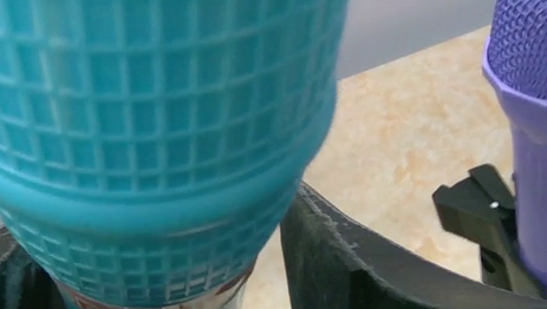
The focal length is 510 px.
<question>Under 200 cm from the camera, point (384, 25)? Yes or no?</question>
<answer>Yes.</answer>
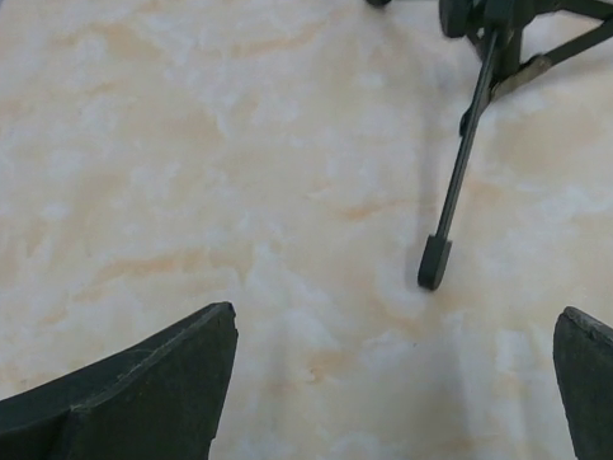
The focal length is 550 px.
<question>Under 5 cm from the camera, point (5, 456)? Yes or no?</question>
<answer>No.</answer>
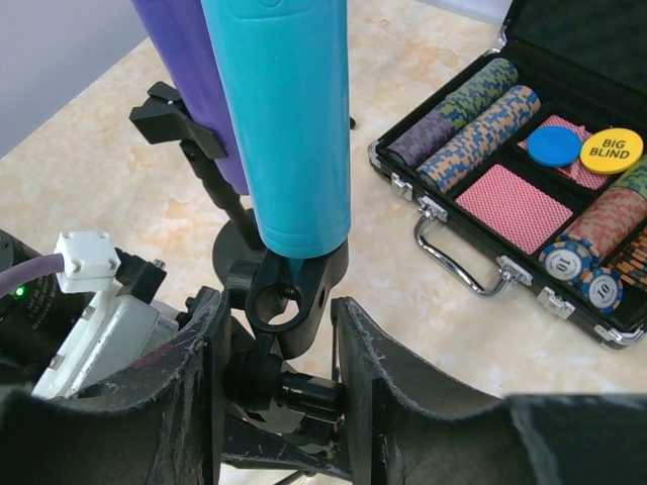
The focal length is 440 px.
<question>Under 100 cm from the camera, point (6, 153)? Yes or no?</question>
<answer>Yes.</answer>
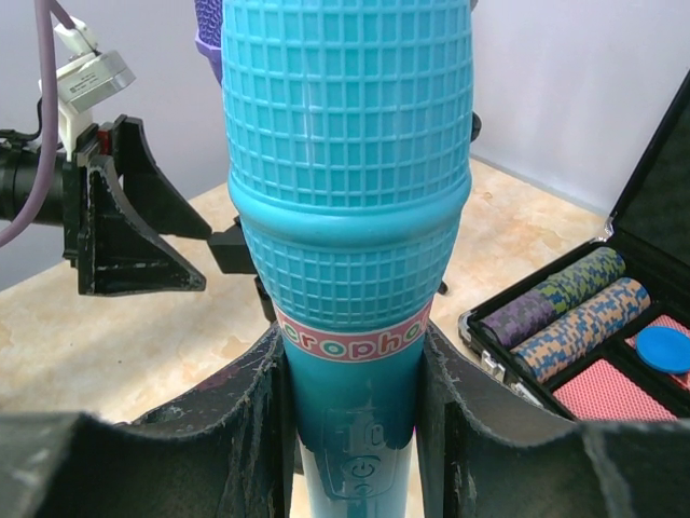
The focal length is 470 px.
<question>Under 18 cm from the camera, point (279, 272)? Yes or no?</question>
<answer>Yes.</answer>
